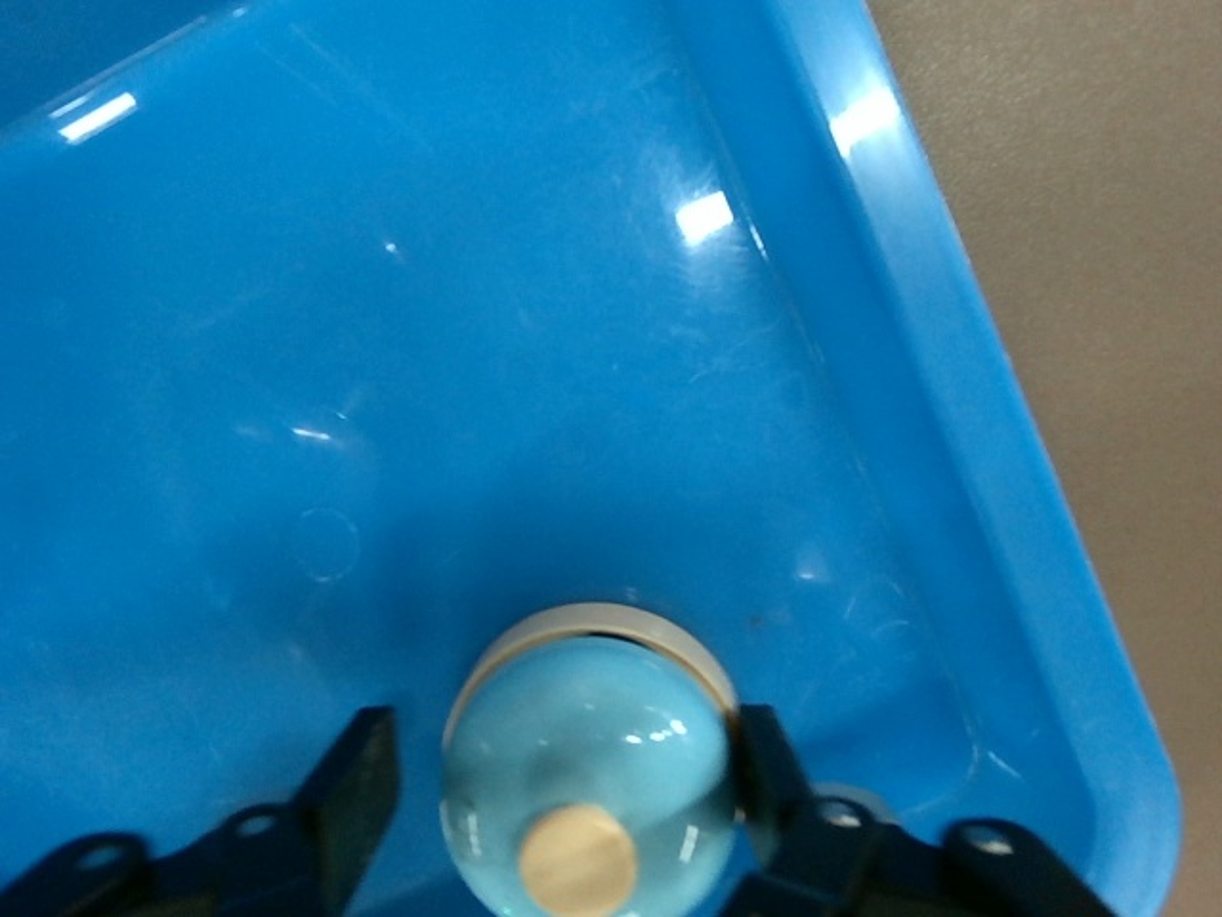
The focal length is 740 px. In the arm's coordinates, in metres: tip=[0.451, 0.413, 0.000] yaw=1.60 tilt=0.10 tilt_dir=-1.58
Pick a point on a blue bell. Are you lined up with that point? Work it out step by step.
Blue bell: at (594, 757)
Spot straight below the gripper: (566, 730)
Offset right in the image ≈ 0.011 m
Offset up in the image ≈ 0.013 m (measured in the arm's xy plane; from this camera angle, the point appears below the landing spot)
Image right, in the arm's axes = (cos(yaw), sin(yaw)) = (cos(1.60), sin(1.60)) = (-0.029, 1.000)
Image up, in the arm's axes = (-sin(yaw), cos(yaw)) = (-1.000, -0.029)
Move = offset right × image right + offset up × image up = 0.011 × (-0.029, 1.000) + 0.013 × (-1.000, -0.029) = (-0.013, 0.011) m
Target = tip + move = (0.451, 0.413) + (-0.013, 0.011) = (0.438, 0.424) m
Length of the move = √((-0.013)² + 0.011²) = 0.017 m
Lined up (within 0.02 m)? 0.017 < 0.02, so yes
